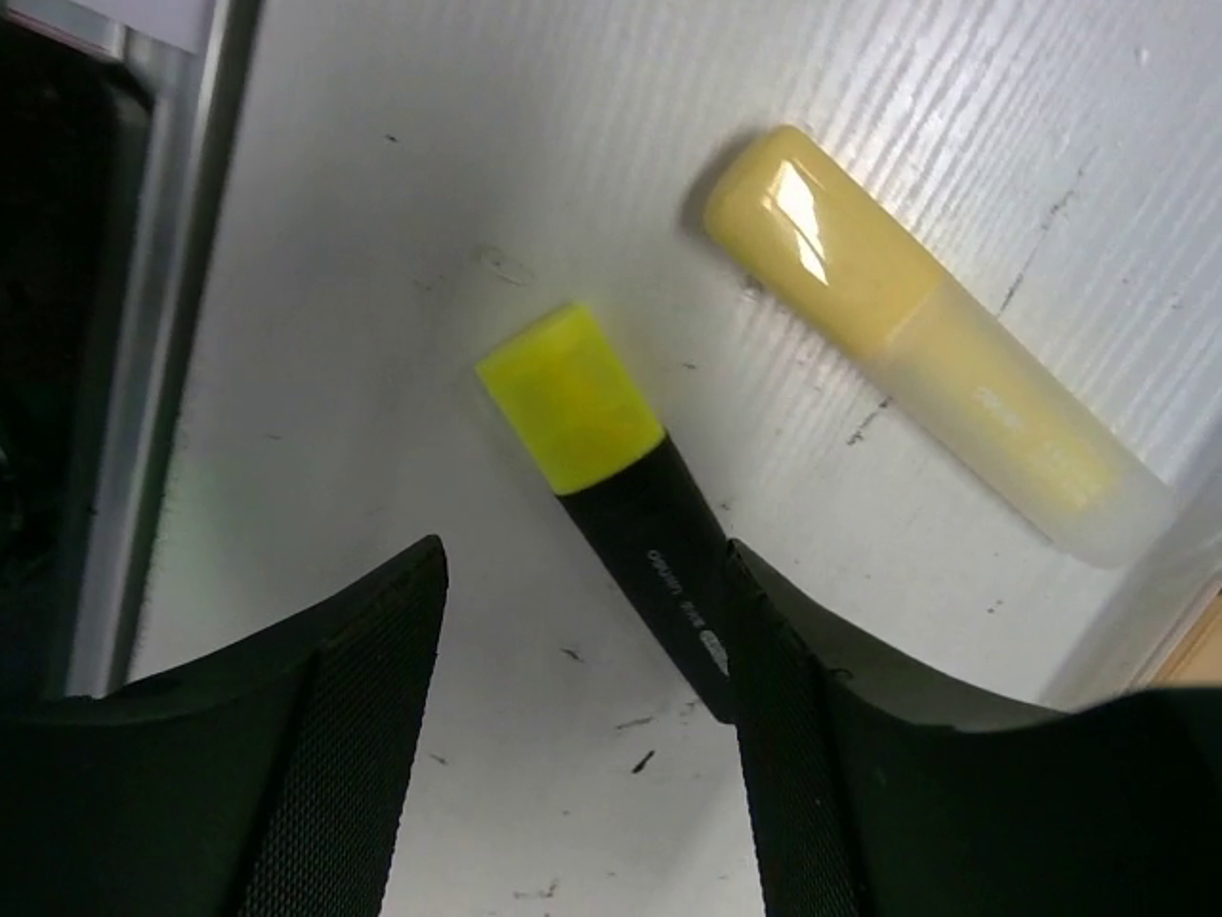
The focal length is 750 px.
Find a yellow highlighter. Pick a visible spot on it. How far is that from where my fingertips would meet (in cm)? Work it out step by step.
Where the fingertips would meet: pixel (579, 553), depth ≈ 14.9 cm
Yellow highlighter: pixel (787, 211), depth ≈ 13.2 cm
Ahead = object depth − fingertip depth = 13.2 − 14.9 = -1.7 cm
Right of the fingertips ≈ 3.8 cm
Down from the fingertips ≈ -6.2 cm
Distance = √(ahead² + right² + down²) = √((-1.7)² + 3.8² + (-6.2)²) = 7.5 cm
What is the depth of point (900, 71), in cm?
13.7
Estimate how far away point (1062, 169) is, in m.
0.142
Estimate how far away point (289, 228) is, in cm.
15.4
